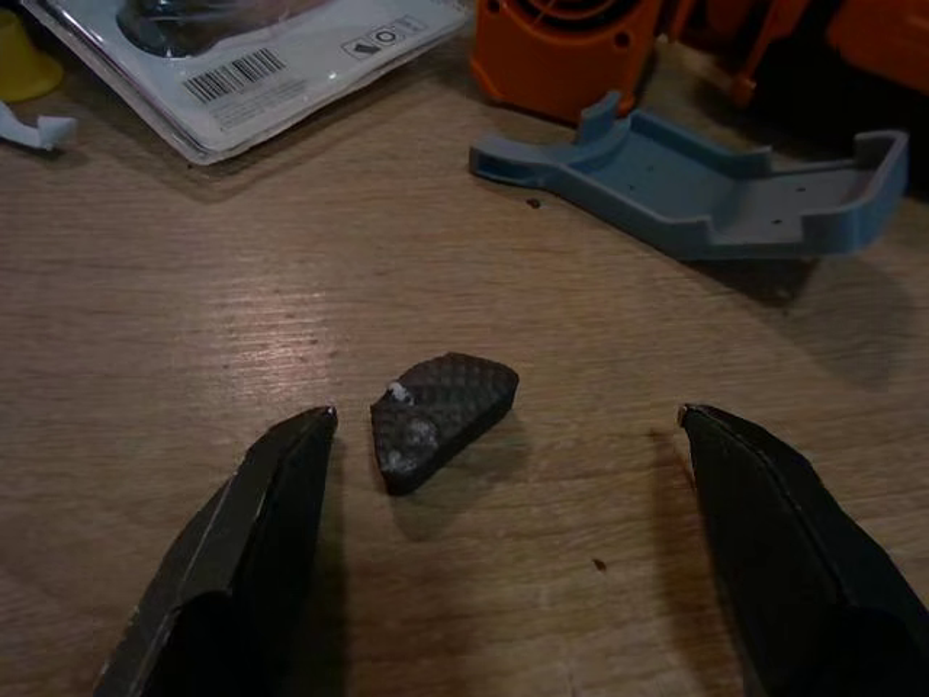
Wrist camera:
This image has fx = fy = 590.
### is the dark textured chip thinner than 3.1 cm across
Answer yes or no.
Yes

